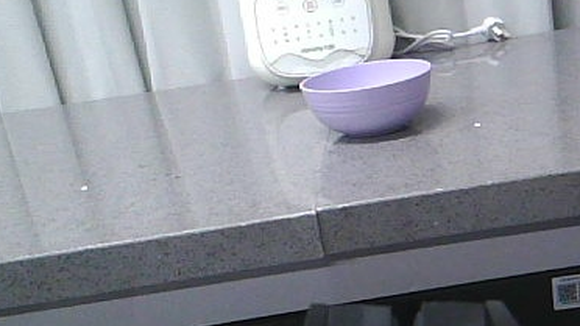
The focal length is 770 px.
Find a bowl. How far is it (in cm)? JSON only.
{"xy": [367, 95], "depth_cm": 71.4}
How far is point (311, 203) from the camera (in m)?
0.606
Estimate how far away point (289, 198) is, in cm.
62.6
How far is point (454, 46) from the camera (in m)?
1.178
